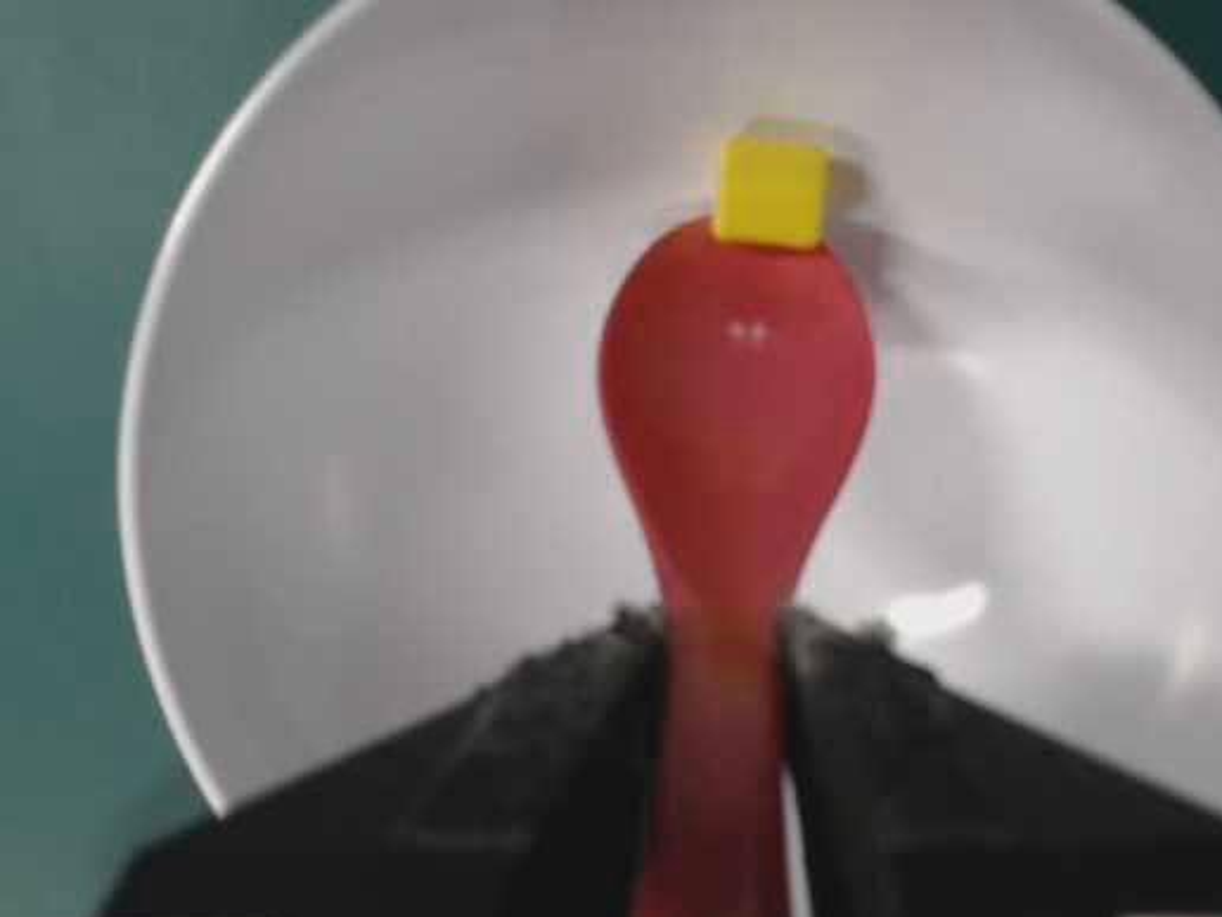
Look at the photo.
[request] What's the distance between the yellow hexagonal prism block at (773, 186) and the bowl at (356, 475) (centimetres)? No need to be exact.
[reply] They're about 8 cm apart.
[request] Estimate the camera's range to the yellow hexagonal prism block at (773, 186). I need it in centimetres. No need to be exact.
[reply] That's 19 cm.
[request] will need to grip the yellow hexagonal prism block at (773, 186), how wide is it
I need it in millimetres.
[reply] Maybe 13 mm.
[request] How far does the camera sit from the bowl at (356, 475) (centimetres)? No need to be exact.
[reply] That's 23 cm.
